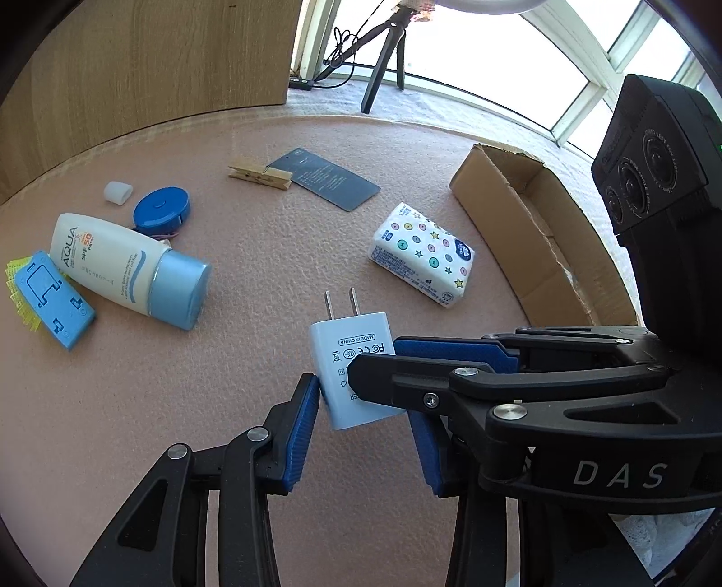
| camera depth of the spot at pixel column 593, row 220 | 45.8 cm |
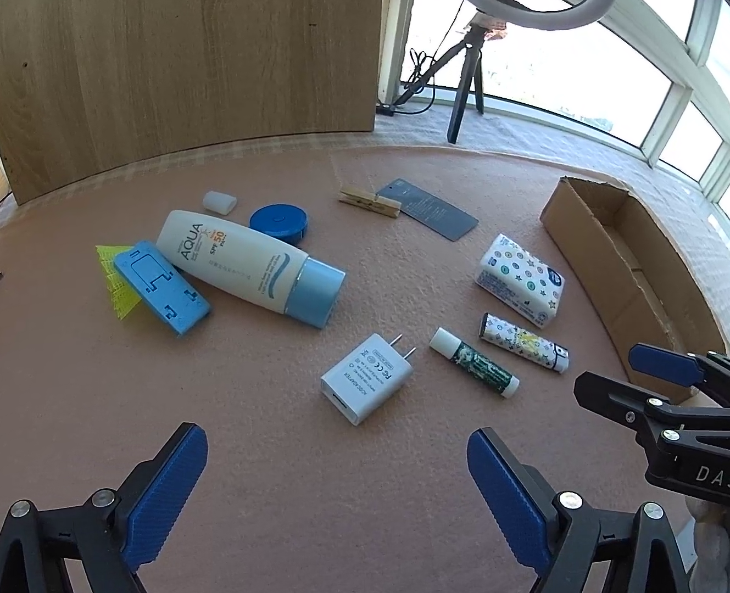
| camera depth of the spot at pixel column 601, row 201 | 35.4 cm |
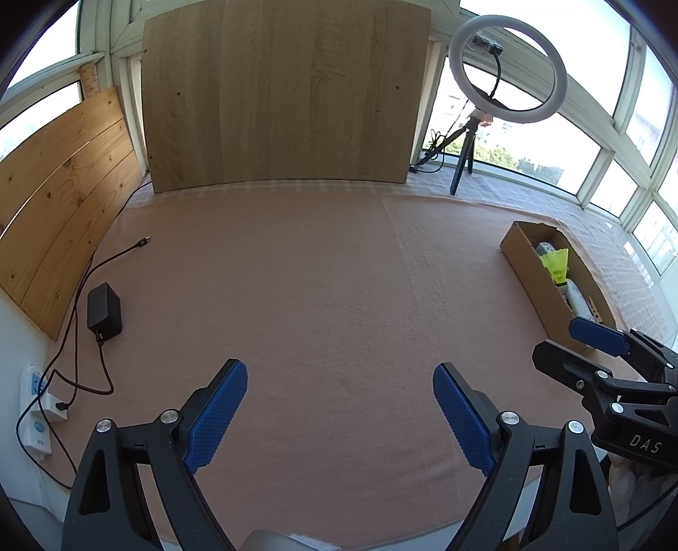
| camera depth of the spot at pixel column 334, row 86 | 36.7 cm |
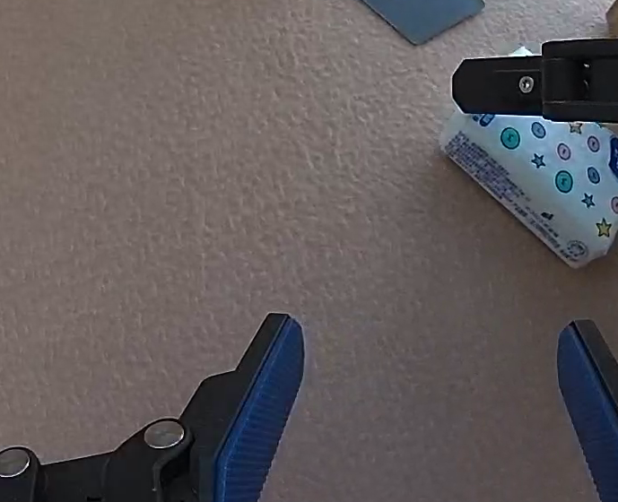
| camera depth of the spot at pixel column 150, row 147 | 18.4 cm |
